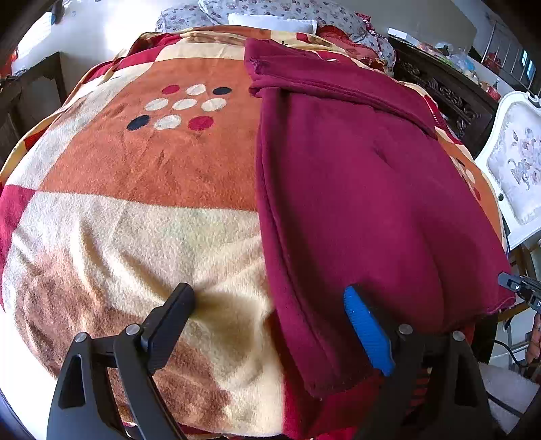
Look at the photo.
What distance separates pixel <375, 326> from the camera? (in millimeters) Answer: I'd say 71 millimeters.
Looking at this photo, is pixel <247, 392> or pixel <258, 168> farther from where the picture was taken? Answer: Farther: pixel <258, 168>
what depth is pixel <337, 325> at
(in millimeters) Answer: The depth is 99 millimeters.
